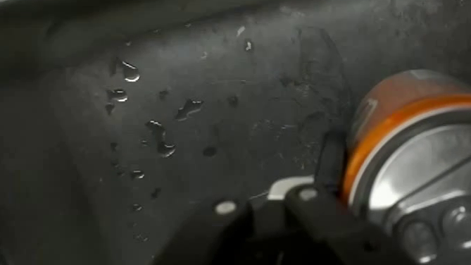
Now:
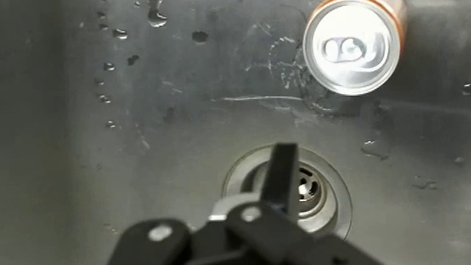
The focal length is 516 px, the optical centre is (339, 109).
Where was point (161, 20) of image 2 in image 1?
[170, 149]
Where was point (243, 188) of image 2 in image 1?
out of view
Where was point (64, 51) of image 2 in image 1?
[92, 208]
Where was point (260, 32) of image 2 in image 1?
[262, 128]
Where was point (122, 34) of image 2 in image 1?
[139, 174]
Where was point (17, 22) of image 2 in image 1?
[46, 199]
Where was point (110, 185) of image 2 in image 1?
out of view
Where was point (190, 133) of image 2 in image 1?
hidden
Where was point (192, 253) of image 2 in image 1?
on the gripper
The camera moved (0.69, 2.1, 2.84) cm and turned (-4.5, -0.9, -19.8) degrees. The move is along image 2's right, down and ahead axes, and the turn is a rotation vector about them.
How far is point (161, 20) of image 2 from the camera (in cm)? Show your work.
In image 1: (170, 149)
Lens distortion: small
Without the rotation = (170, 149) rotated by (4.5, 0.9, 19.8) degrees = (182, 51)
Shift in y = 51 - 20 = 31 px
Pixels from centre = 51 - 109 = -58 px
Depth = (focal length * move down - pixels from centre * move ahead) / shift = (516 * 2.1 - (-58) * 2.84) / 31 = (1083.6 - (-164.72)) / 31 = 1248.32 / 31 = 40.3 cm
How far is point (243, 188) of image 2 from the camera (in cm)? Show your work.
In image 1: out of view, so can't triangulate
Depth ≈ 44.1 cm
